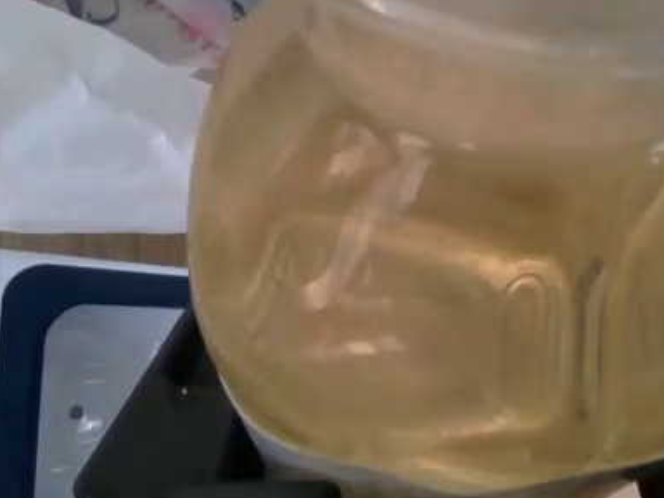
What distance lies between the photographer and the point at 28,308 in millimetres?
217

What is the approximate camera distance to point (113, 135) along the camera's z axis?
0.181 m

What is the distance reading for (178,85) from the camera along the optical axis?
189mm

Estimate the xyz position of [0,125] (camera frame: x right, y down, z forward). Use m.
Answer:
(-0.089, -0.034, 0.160)

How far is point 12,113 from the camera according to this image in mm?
162

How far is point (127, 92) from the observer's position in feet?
0.583

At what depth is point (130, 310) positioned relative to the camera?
0.801 ft

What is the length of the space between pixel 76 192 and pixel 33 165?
13 millimetres

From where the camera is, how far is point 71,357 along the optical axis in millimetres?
223

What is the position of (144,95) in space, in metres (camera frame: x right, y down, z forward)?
(-0.058, -0.048, 0.182)

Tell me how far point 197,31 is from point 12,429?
8.26 inches

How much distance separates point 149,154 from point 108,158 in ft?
0.044

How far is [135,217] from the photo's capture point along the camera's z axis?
186 mm

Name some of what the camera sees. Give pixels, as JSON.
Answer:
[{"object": "held bottle", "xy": [502, 327]}]
